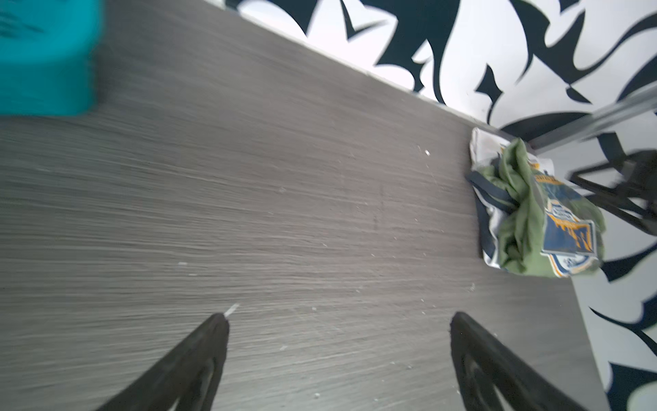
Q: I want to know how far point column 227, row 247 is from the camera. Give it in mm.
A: 221 millimeters
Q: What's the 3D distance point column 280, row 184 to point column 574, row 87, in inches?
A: 24.6 inches
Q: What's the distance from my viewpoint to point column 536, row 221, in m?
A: 0.325 meters
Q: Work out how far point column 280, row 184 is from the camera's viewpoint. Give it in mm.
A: 263 millimeters
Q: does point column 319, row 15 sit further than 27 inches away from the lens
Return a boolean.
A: False
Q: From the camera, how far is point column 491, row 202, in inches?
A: 15.1 inches
